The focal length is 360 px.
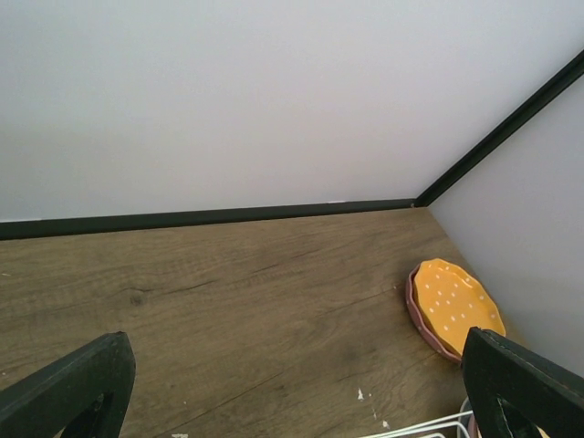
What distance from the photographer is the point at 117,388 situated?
87 mm

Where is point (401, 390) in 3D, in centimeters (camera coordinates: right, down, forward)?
(15.1, 23.8, 50.3)

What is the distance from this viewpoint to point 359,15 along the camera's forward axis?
15.07 inches

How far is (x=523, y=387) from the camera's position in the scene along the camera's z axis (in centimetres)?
7.0

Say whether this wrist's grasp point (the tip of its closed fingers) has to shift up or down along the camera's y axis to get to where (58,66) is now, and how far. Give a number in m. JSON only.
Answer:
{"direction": "up", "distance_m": 0.163}

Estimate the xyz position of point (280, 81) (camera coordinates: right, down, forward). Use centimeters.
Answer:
(-1.8, -16.3, 41.3)

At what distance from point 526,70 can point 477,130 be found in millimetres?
147

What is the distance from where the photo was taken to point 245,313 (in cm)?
45.0

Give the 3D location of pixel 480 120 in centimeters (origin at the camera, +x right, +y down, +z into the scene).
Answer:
(38.7, -21.2, 74.4)

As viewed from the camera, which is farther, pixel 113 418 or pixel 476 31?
pixel 476 31

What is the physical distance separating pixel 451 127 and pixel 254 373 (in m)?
0.589

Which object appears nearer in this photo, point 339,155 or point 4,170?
point 4,170

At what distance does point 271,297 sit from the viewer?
486 mm

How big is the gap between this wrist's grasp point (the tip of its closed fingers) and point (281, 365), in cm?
36.4

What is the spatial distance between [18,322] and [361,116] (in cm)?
48.5

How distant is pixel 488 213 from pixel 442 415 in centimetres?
51.4

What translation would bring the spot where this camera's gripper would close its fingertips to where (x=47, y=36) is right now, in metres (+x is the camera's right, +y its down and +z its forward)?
(-0.189, -0.176, 0.174)

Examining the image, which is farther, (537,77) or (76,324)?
(537,77)

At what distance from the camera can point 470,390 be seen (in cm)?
9.1

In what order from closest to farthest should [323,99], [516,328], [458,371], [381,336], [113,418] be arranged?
[113,418]
[323,99]
[381,336]
[458,371]
[516,328]

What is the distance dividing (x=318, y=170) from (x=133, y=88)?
33.8cm

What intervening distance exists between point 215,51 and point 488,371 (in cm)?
35.1

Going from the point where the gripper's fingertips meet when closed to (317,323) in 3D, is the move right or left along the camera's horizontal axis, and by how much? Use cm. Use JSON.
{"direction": "right", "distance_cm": 2.9}

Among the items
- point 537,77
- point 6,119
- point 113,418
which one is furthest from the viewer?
point 537,77

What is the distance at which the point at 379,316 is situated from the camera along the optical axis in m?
0.572

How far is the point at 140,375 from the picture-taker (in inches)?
13.66

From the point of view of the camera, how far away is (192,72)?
1.153 feet
